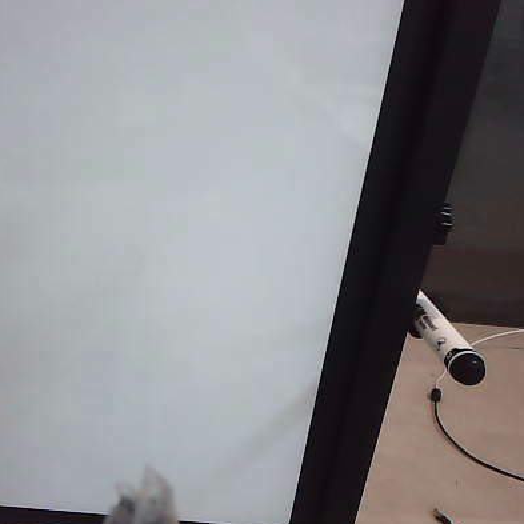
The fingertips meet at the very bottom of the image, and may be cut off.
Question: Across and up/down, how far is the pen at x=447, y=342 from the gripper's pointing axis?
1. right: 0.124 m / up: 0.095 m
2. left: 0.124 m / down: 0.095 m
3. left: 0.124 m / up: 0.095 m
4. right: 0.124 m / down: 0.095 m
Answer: 4. right: 0.124 m / down: 0.095 m

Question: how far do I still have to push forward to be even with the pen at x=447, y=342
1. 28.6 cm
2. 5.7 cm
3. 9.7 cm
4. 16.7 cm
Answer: 4. 16.7 cm

